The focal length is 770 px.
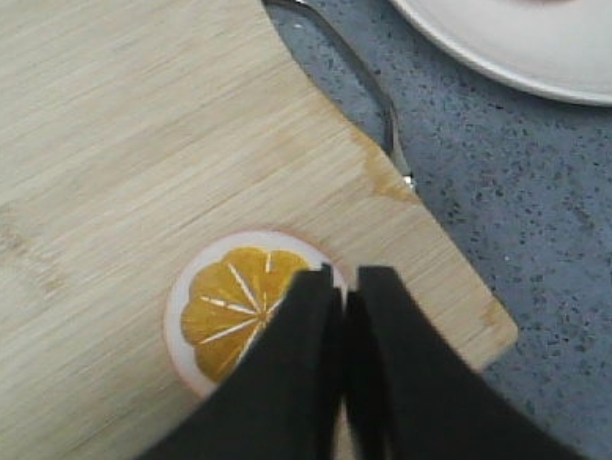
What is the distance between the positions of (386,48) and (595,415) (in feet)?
0.498

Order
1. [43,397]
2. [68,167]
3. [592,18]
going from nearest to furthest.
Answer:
[43,397] < [68,167] < [592,18]

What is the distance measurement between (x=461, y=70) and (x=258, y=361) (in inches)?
9.00

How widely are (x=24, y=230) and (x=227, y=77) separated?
84 mm

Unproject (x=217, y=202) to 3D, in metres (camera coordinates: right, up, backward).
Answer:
(-0.029, 0.009, -0.258)

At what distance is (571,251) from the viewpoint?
0.274 metres

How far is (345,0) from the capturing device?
0.306 metres

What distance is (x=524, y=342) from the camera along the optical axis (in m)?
0.263

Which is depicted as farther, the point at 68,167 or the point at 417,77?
the point at 417,77

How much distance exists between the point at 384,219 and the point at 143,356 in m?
0.087

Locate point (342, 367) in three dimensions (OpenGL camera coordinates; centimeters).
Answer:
(0.5, -2.0, -11.8)

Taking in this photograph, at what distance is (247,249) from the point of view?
249 mm

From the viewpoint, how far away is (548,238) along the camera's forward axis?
10.85 inches

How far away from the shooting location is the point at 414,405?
8.1 cm

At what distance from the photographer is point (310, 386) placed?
0.088 metres

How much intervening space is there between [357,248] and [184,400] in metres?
0.070

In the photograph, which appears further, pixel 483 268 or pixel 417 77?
pixel 417 77

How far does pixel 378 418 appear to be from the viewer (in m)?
0.093

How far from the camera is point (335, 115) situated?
0.269m

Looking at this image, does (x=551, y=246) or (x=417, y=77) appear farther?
(x=417, y=77)

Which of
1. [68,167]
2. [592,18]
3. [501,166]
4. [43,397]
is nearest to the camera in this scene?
[43,397]

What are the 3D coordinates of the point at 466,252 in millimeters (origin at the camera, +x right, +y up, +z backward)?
(57, -8, -273)

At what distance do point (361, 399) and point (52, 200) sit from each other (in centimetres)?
17.7
